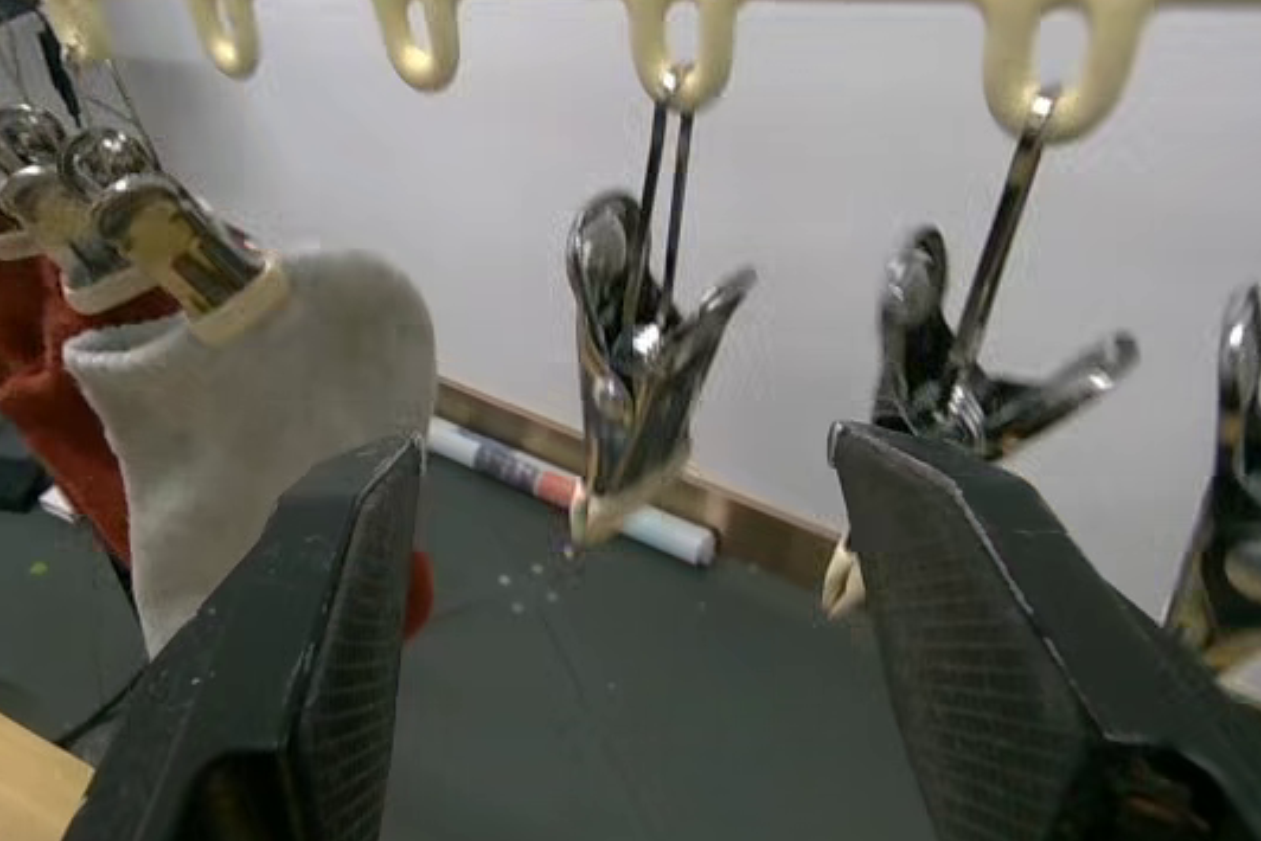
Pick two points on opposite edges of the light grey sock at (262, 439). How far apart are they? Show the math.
Real size ≈ 7.6 cm
Endpoints: (125, 491), (436, 373)
Size in pixels = √((436 − 125)² + (491 − 373)²) = 333 px
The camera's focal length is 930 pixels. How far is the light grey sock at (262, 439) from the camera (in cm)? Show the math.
Distance from the camera = focal length × real size ÷ size in pixels = 930 × 7.6 ÷ 333 = 21.2 cm
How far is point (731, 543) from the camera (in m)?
1.18
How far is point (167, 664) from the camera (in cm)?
6.5
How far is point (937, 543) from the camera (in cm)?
8.0
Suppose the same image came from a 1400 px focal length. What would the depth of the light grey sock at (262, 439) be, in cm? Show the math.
Distance from the camera = focal length × real size ÷ size in pixels = 1400 × 7.6 ÷ 333 = 32.0 cm
